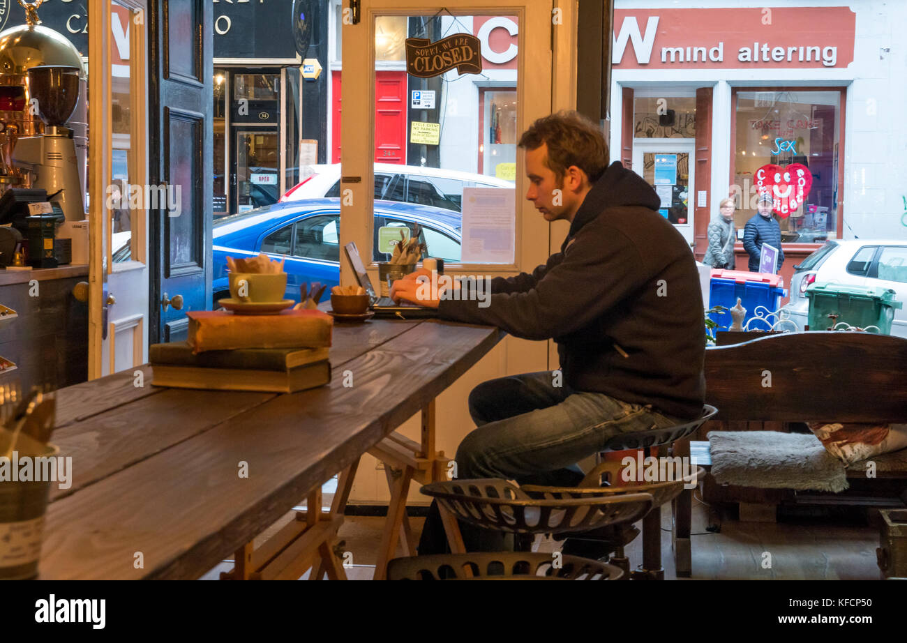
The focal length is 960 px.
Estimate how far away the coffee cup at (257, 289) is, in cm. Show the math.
Endpoints: (229, 287), (286, 287)
Real size ≈ 10.4 cm
Size in the image = 286 - 229 = 57 px
Depth = focal length · real size / size in the image = 960 · 10.4 / 57 = 175.2 cm
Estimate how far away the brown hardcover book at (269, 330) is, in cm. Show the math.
Endpoints: (187, 331), (333, 329)
Real size ≈ 24.2 cm
Size in the image = √((333 - 187)² + (331 - 329)²) = 146 px
Depth = focal length · real size / size in the image = 960 · 24.2 / 146 = 159.1 cm
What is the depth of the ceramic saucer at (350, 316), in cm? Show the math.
Endpoints: (327, 313), (374, 313)
Real size ≈ 13.2 cm
Size in the image = 374 - 327 = 47 px
Depth = focal length · real size / size in the image = 960 · 13.2 / 47 = 269.6 cm
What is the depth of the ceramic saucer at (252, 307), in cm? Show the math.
Endpoints: (218, 303), (293, 304)
Real size ≈ 13.6 cm
Size in the image = √((293 - 218)² + (304 - 303)²) = 75 px
Depth = focal length · real size / size in the image = 960 · 13.6 / 75 = 174.1 cm
